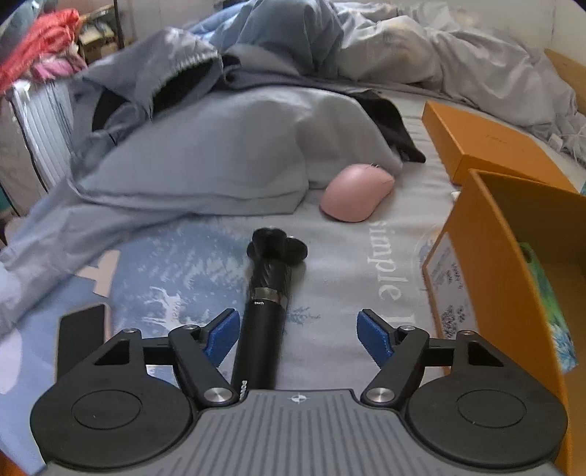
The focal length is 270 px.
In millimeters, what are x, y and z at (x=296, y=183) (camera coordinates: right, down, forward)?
(-4, -74, 293)

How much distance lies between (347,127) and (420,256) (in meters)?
0.176

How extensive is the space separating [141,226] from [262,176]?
14.8cm

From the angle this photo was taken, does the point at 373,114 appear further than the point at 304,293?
Yes

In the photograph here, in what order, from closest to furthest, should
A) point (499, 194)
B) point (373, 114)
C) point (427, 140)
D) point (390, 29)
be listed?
1. point (499, 194)
2. point (373, 114)
3. point (427, 140)
4. point (390, 29)

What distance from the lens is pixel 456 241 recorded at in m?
0.168

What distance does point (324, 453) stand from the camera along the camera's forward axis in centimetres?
4.3

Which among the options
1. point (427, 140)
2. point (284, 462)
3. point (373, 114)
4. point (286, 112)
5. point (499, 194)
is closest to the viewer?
point (284, 462)

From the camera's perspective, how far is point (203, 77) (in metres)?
0.277

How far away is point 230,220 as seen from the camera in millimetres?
277

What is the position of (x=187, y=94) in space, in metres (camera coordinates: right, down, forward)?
(-0.141, -0.197, 0.281)

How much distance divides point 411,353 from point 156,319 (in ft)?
0.652

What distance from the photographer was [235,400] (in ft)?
0.198

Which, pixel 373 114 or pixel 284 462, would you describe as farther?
pixel 373 114

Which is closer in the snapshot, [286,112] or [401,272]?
[401,272]

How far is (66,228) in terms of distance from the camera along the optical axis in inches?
8.67

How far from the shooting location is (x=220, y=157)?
272mm

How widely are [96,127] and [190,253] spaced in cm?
31.9

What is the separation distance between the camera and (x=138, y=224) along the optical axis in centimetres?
26.1

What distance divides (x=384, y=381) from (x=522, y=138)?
0.602 m

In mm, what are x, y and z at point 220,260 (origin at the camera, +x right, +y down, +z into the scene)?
(-73, 8, 243)

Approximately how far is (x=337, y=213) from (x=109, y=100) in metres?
0.408

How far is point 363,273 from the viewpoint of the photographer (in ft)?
0.746
